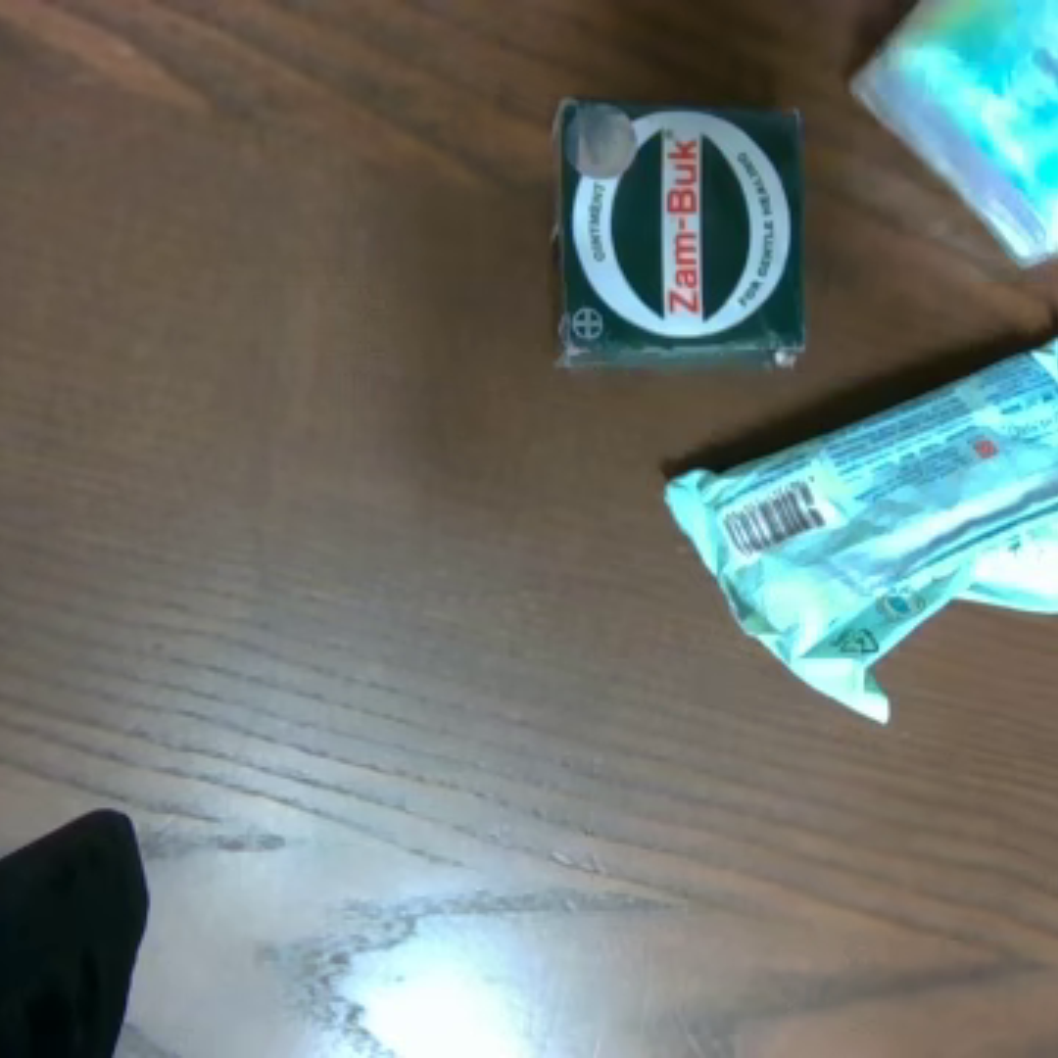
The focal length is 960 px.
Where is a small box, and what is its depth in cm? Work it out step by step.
Pixel: (683, 174)
Opposite edges: (680, 107), (680, 365)
Size in pixels = 365 - 107 = 258 px
True size: about 6.4 cm
Distance from the camera = focal length * true size / size in pixels = 960 * 6.4 / 258 = 23.8 cm
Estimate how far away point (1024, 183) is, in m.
0.24
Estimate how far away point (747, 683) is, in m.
0.27
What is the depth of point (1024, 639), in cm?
28.1
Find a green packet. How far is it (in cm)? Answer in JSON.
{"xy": [956, 501], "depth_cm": 24.0}
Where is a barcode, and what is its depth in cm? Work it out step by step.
Pixel: (780, 515)
Opposite edges: (729, 537), (816, 501)
Size in pixels = sqrt((816 - 729)^2 + (537 - 501)^2) = 94 px
True size: about 2.4 cm
Distance from the camera = focal length * true size / size in pixels = 960 * 2.4 / 94 = 24.5 cm
